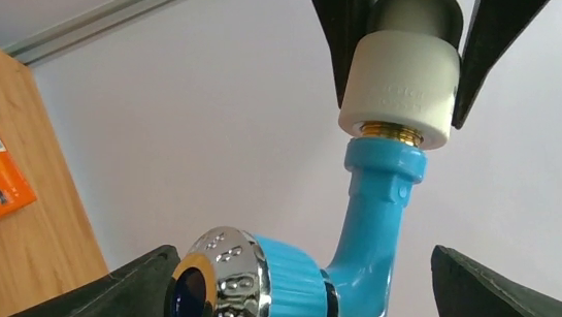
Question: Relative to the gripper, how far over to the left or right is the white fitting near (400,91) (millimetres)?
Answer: Right 33 millimeters

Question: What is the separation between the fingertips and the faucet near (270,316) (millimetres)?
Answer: 53 millimeters

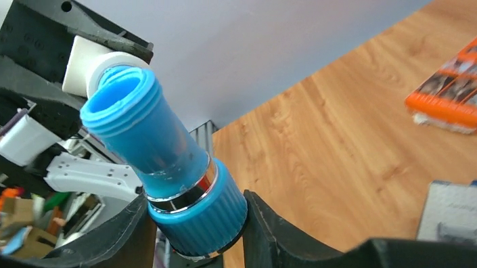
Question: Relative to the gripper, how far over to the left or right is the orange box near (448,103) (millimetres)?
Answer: Right 335 millimeters

